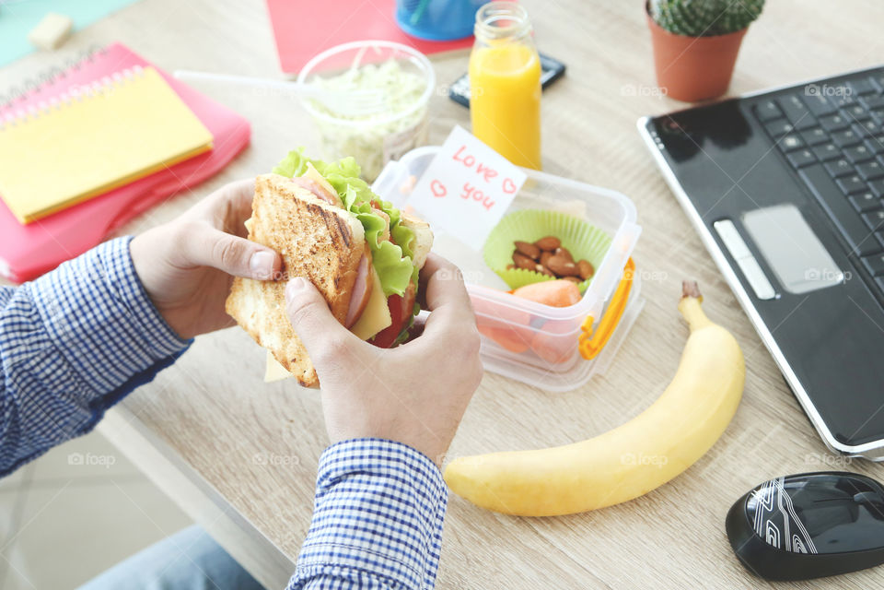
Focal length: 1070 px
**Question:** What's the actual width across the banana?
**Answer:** about 3.8 cm

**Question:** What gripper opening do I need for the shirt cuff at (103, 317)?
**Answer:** about 6.3 cm

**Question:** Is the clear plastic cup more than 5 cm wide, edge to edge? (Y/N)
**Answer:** Y

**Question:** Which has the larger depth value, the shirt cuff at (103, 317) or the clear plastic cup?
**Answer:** the clear plastic cup

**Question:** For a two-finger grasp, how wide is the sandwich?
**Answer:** about 9.6 cm

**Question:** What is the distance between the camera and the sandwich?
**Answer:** about 56.5 cm

